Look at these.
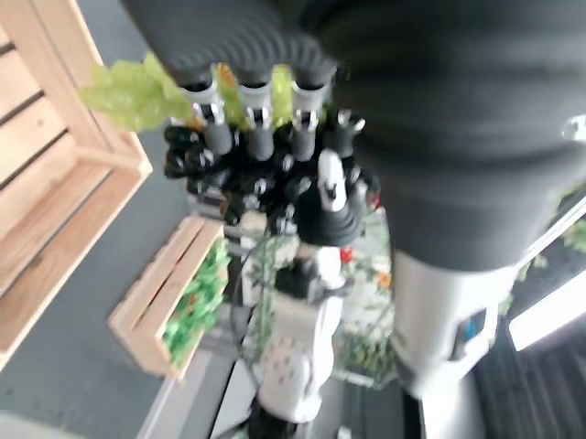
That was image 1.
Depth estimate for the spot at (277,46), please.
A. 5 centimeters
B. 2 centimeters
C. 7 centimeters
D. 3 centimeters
C.
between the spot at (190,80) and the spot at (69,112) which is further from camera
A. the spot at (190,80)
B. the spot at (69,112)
B.
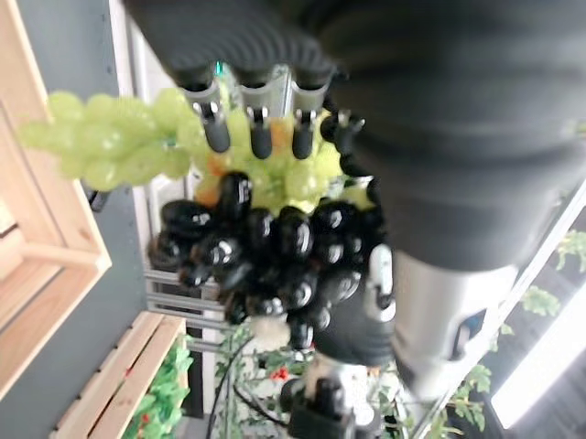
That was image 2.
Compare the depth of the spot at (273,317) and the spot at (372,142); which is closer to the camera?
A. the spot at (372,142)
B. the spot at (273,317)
A.
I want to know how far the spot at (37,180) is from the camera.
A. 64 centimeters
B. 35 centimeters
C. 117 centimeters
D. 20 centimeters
B.
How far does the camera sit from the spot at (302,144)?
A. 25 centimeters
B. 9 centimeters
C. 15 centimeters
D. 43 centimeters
C.
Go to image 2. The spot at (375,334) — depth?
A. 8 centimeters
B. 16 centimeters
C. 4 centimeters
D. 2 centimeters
B.
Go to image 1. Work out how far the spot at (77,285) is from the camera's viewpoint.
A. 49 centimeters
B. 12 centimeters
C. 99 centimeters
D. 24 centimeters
A.
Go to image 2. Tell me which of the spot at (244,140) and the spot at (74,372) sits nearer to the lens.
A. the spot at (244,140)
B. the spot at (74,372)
A.
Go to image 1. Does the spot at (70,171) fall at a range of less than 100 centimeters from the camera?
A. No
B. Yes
B.
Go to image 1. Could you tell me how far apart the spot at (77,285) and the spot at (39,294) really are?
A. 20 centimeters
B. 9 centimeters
A.
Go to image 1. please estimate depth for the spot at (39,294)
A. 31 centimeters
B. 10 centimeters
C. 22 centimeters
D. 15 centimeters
A.
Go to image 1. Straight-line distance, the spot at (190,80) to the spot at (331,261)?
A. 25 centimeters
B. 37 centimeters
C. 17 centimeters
C.
